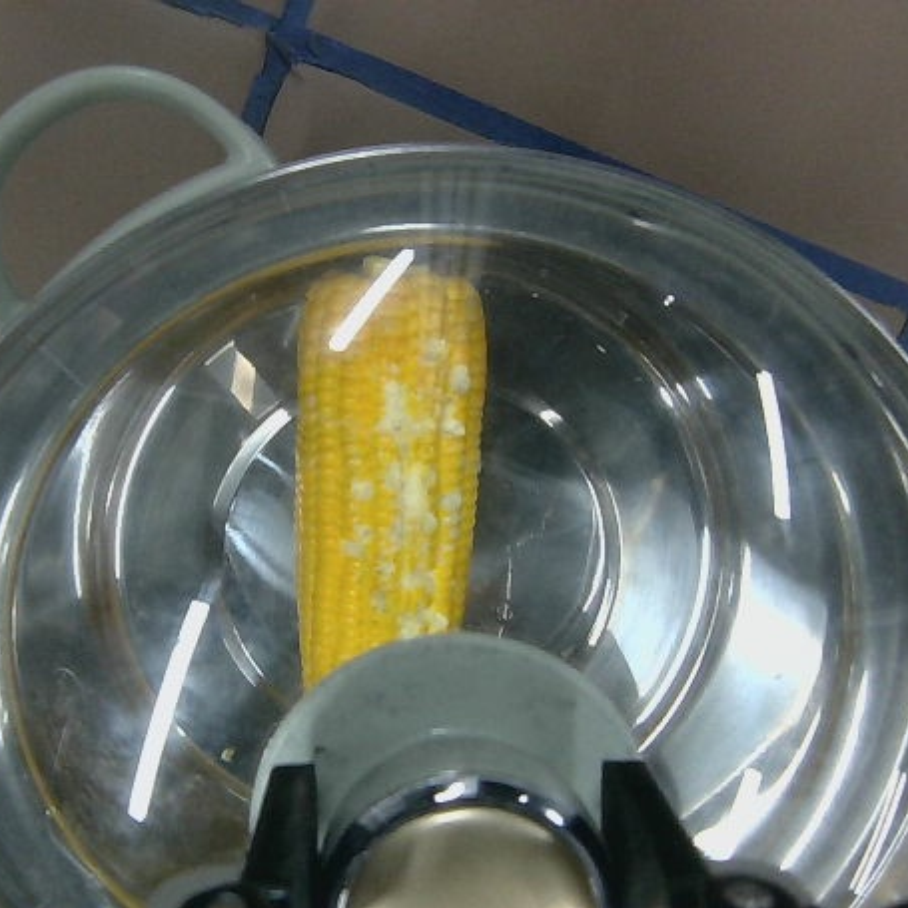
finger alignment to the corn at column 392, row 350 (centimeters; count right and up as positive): -1, 8
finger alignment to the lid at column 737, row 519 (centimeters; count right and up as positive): 9, 4
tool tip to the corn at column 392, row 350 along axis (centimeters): 8
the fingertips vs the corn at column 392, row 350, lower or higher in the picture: lower
